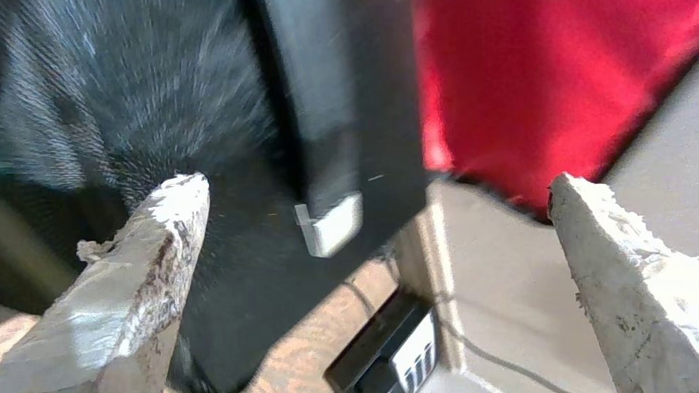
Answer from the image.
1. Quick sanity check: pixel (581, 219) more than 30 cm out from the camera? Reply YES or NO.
NO.
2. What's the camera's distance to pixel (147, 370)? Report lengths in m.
0.078 m.
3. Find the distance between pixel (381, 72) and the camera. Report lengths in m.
0.211 m.
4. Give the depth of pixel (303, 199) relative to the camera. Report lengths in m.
0.194 m.
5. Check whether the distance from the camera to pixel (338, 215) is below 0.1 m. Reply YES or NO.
NO.
